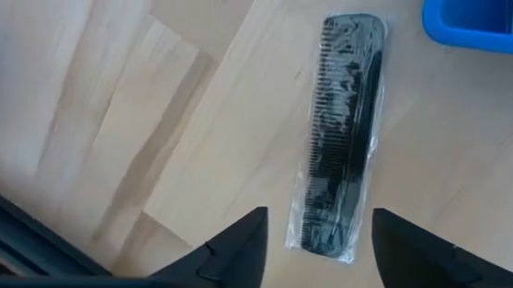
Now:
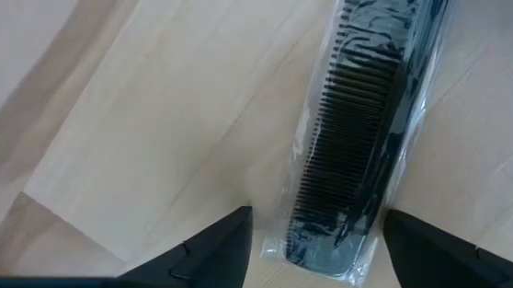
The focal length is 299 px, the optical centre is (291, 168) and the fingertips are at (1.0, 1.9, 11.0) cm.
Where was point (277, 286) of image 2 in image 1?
[294, 265]
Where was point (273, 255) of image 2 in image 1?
[292, 243]
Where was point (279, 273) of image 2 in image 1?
[296, 256]
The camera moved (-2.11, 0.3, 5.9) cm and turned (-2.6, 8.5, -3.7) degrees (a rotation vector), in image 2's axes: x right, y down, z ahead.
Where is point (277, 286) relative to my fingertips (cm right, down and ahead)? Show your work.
Same point in image 1: (294, 265)
Lens distortion: small
With the camera's turn undone = (294, 265) rotated by (2.6, -8.5, 3.7) degrees = (244, 250)
Parallax in y = 250 - 286 = -36 px
Pixels from centre = 250 - 168 = 82 px
Depth = (focal length × move down - pixels from centre × move ahead) / parallax = (299 × 0.3 - 82 × 5.9) / (-36) = (89.7 - 483.8) / (-36) = -394.1 / (-36) = 10.9 cm
Right of the camera = (x - centre x) × depth / focal length = (277 - 291) × 10.9 / 299 = -0.5 cm
Down from the camera = (y - centre y) × depth / focal length = (286 - 168) × 10.9 / 299 = 4.3 cm
Offset = (right, down, depth) - fingertips = (-0.5, 4.3, 10.9) - (1.0, 1.9, 11.0) = (-1.5, 2.4, -0.1) cm
Between the fingers? no
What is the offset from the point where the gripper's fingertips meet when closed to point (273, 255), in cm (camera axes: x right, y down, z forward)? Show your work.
Same point in image 1: (292, 243)
Lens distortion: small
With the camera's turn undone = (292, 243) rotated by (2.6, -8.5, 3.7) degrees = (243, 228)
Parallax in x = 243 - 273 = -30 px
Pixels from centre = 243 - 291 = -48 px
Depth = (focal length × move right - pixels from centre × move ahead) / parallax = (299 × (-2.11) - (-48) × 5.9) / (-30) = (-630.89 - (-283.2)) / (-30) = -347.69 / (-30) = 11.6 cm
Right of the camera = (x - centre x) × depth / focal length = (273 - 291) × 11.6 / 299 = -0.7 cm
Down from the camera = (y - centre y) × depth / focal length = (255 - 168) × 11.6 / 299 = 3.4 cm
Offset = (right, down, depth) - fingertips = (-0.7, 3.4, 11.6) - (1.0, 1.9, 11.0) = (-1.7, 1.5, 0.6) cm
Between the fingers? maybe
